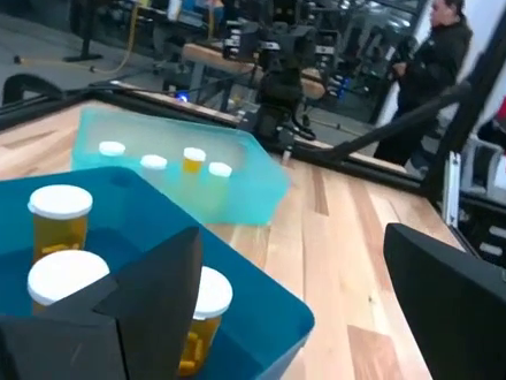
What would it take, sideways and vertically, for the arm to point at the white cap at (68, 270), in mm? left: 131 and down: 80
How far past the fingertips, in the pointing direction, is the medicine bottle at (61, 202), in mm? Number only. 179
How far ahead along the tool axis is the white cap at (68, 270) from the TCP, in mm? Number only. 104
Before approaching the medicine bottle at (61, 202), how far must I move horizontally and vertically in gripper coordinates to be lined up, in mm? left: 170 and down: 67
